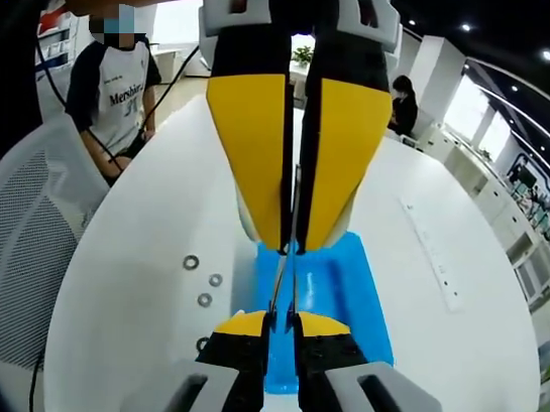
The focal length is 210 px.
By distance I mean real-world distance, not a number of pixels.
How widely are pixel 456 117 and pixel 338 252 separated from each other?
5.186m

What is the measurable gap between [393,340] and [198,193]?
0.344 m

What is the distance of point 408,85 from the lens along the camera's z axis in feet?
4.990

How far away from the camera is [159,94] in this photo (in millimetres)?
2724

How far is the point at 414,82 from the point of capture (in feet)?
9.739

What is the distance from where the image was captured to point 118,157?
2.116 feet

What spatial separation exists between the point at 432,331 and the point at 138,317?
0.383m

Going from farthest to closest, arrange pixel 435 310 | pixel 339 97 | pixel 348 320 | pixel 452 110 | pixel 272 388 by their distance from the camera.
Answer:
pixel 452 110 > pixel 435 310 > pixel 348 320 > pixel 272 388 > pixel 339 97

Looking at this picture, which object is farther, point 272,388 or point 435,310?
point 435,310

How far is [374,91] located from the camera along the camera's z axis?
47mm

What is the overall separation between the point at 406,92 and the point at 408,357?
2208 millimetres

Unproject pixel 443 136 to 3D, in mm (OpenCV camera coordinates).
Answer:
(2483, -1087, 2323)

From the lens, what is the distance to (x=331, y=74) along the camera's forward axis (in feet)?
0.156

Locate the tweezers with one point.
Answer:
(281, 263)

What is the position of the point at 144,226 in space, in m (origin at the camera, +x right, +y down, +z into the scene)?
(-0.175, 0.025, 0.247)

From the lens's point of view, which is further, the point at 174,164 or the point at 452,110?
the point at 452,110

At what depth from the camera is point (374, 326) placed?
171mm

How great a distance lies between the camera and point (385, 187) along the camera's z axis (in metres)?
0.459
